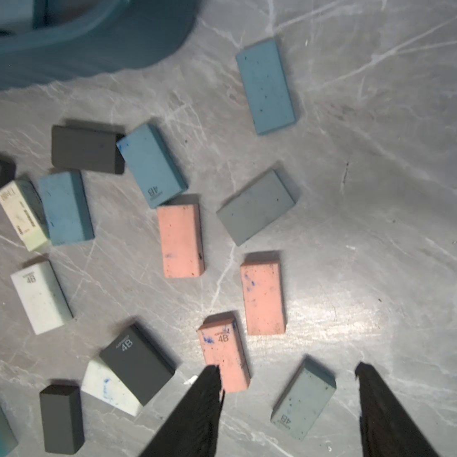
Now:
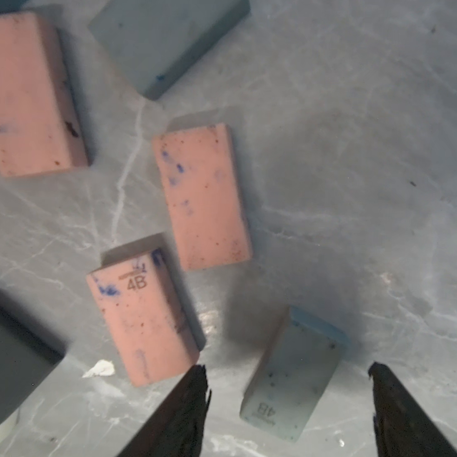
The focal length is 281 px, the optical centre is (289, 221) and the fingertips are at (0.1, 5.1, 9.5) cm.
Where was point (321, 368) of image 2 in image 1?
[319, 400]
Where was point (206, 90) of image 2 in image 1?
[268, 240]
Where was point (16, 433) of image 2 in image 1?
[142, 410]
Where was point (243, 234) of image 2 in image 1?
[282, 320]
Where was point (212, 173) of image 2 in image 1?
[268, 287]
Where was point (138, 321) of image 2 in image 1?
[221, 358]
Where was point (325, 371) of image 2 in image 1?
[321, 401]
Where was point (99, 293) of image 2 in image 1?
[203, 341]
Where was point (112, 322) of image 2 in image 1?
[208, 357]
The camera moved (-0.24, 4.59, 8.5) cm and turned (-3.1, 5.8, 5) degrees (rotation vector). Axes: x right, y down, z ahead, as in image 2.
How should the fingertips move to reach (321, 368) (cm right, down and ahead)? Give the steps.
Same point in image 1: (319, 400)
Lens distortion: small
Corrected for the turn = (319, 400) rotated by (3.1, -5.8, -5) degrees = (304, 376)
Shift in x = 304 − 321 = -17 px
Pixels from centre = 304 − 289 = 15 px
Depth = (focal length × move right − pixels from centre × move ahead) / shift = (281 × (-0.24) − 15 × 8.5) / (-17) = (-67.44 − 127.5) / (-17) = -194.94 / (-17) = 11.5 cm
Right of the camera ≈ 1.3 cm
Down from the camera ≈ 5.6 cm
Offset = (right, down, depth) − fingertips = (1.3, 5.6, 11.5) − (0.1, 5.1, 9.5) = (1.2, 0.5, 2.0) cm
Between the fingers? no
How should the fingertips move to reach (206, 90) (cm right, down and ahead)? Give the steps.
Same point in image 1: (268, 240)
Lens distortion: small, but non-square pixels can throw off triangulation
Estimated depth ≈ 9.7 cm
Right of the camera ≈ -2.9 cm
Down from the camera ≈ -4.2 cm
Offset = (right, down, depth) − fingertips = (-2.9, -4.2, 9.7) − (0.1, 5.1, 9.5) = (-3.0, -9.3, 0.2) cm
Between the fingers? no
